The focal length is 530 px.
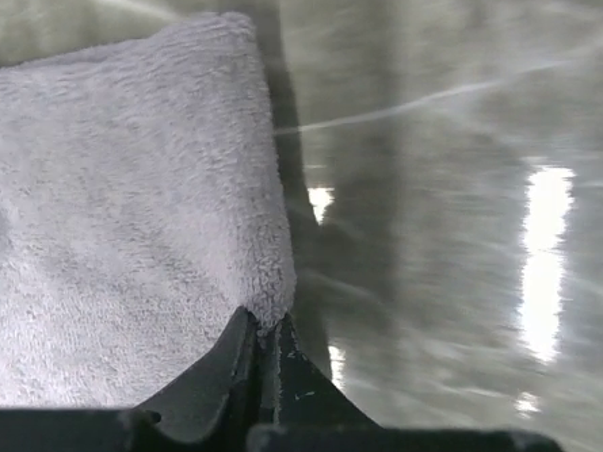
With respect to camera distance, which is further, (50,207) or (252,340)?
(50,207)

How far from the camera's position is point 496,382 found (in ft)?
0.499

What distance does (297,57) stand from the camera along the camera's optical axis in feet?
0.474

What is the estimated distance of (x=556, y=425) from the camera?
0.496 feet

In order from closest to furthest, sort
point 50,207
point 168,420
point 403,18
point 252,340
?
point 168,420, point 252,340, point 403,18, point 50,207

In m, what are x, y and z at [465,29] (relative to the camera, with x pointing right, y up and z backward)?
(0.040, 0.049, -0.134)

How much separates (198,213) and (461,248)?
0.073m

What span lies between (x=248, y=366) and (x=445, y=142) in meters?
0.079

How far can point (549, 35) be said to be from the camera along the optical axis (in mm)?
131

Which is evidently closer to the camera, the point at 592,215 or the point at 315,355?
the point at 592,215

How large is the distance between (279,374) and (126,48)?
0.338ft

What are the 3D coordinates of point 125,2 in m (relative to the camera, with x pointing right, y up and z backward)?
(-0.050, 0.063, -0.151)

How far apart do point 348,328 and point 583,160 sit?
0.077m

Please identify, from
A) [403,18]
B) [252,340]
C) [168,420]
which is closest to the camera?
[168,420]

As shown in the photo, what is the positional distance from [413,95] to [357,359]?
3.07 inches

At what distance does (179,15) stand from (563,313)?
0.133 meters

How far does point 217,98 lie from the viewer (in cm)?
13.9

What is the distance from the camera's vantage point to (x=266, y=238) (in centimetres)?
14.3

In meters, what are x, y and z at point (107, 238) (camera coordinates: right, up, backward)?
(-0.058, -0.004, -0.158)

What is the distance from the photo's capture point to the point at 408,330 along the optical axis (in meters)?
0.155

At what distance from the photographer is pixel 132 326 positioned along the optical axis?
0.163 meters

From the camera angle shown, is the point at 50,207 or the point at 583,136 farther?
the point at 50,207

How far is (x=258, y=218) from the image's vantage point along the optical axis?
143mm
